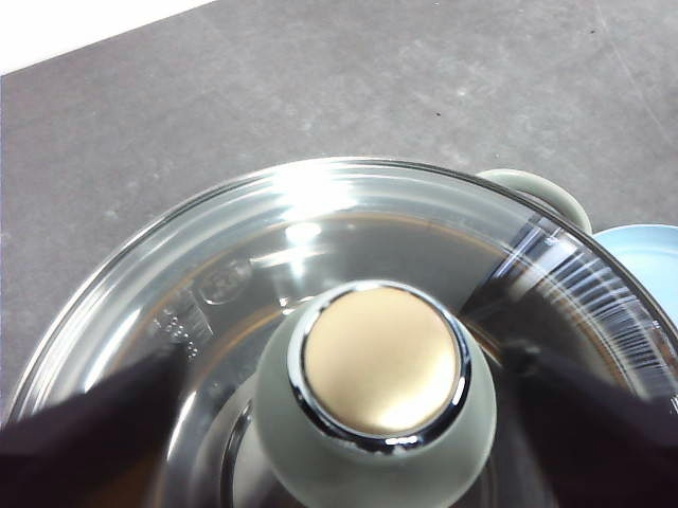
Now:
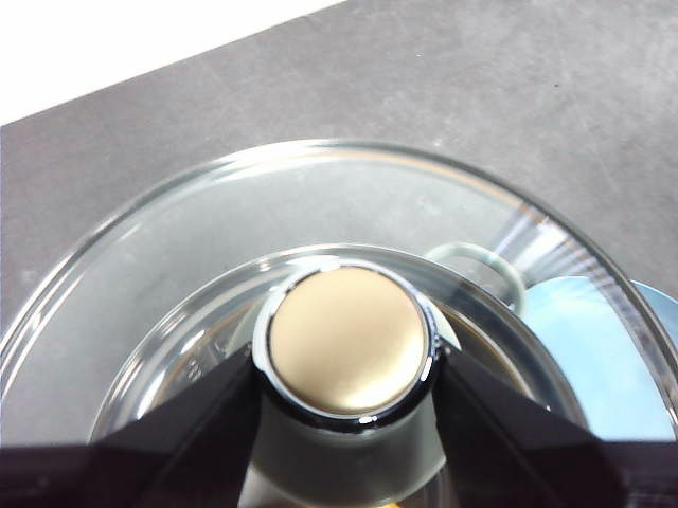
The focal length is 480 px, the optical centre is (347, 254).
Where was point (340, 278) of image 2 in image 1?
moved
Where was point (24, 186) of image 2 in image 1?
[3, 145]
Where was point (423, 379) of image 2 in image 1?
moved
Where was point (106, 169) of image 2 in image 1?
[92, 125]
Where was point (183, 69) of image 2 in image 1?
[179, 22]
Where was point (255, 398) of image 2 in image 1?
on the gripper
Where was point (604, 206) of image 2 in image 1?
[656, 156]
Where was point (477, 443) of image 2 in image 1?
on the gripper
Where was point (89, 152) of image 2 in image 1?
[74, 108]
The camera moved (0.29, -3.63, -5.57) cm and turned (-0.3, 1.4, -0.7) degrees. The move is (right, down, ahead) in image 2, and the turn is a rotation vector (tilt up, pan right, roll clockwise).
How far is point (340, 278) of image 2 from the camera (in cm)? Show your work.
Same point in image 1: it moved, so can't triangulate
Estimated depth ≈ 11.2 cm
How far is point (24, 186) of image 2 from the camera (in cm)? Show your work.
Same point in image 1: (3, 145)
Lens distortion: small
Corrected for the turn = (3, 145) rotated by (0.3, -1.4, 0.7) degrees = (-14, 136)
Parallax in y = 136 - 186 = -50 px
Pixels from centre = 136 - 254 = -118 px
Depth = (focal length · move down - pixels from centre · move ahead) / parallax = (480 · (-3.63) - (-118) · (-5.57)) / (-50) = (-1742.4 - 657.26) / (-50) = -2399.66 / (-50) = 48.0 cm
